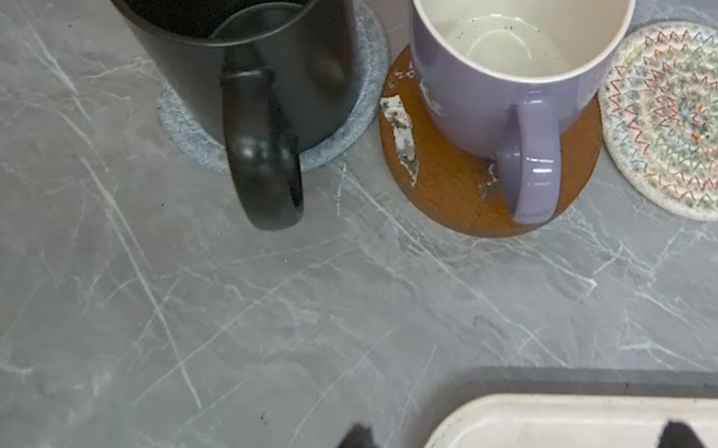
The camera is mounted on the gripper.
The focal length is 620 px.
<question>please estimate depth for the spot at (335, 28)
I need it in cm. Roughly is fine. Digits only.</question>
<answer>24</answer>
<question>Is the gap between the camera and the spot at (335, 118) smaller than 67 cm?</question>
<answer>yep</answer>
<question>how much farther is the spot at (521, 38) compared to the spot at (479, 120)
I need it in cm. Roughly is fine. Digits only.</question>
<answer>5</answer>
